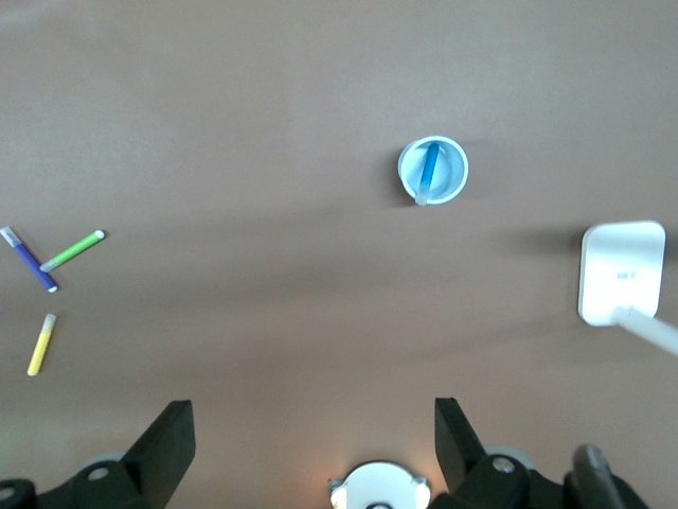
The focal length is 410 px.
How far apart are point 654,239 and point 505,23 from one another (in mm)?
402

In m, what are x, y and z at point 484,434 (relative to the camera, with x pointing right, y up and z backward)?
(0.265, -0.329, -0.753)

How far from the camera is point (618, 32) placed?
0.583 metres

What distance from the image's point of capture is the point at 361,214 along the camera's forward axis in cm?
66.9

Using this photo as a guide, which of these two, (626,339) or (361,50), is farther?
(626,339)

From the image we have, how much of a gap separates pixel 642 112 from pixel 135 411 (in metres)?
1.010

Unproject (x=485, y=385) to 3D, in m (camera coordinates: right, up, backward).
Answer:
(0.258, -0.231, -0.729)

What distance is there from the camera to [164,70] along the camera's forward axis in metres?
0.631

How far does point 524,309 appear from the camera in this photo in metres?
0.691

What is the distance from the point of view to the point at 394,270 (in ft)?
2.257

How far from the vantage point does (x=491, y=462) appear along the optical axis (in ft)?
0.344

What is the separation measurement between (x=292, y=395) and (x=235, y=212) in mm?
348

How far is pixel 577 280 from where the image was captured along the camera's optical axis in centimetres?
67.3

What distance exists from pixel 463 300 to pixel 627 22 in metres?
0.468

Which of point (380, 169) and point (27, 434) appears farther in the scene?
point (27, 434)

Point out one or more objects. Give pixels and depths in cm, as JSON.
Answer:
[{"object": "cup", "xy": [452, 170], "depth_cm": 60.5}, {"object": "marker", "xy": [428, 172], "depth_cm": 59.7}]

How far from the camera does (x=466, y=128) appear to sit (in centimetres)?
62.7

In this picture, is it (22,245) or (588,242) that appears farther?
(22,245)
